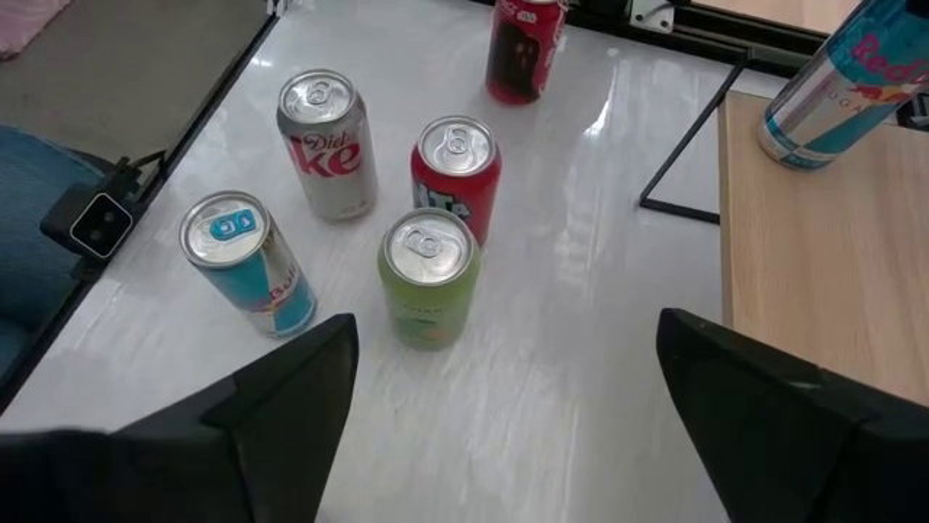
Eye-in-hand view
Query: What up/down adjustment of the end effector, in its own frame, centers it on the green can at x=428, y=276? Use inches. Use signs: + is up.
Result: -2.1
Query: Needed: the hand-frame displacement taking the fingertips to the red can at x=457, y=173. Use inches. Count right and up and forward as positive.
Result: [-0.6, +0.0, +8.7]
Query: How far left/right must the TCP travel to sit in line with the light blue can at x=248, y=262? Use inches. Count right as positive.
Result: -5.4
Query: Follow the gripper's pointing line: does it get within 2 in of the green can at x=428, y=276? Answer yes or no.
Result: No.
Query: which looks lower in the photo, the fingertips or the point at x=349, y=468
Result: The point at x=349, y=468.
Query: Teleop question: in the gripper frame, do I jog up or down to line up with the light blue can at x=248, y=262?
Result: down
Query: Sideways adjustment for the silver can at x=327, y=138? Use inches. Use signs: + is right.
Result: -4.3
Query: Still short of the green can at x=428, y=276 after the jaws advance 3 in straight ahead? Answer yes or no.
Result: Yes.
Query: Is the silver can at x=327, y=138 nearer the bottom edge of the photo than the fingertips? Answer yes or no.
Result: No.
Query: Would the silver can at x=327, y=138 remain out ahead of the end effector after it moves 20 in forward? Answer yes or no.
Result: No.
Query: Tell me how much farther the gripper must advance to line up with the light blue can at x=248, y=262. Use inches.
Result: 6.2
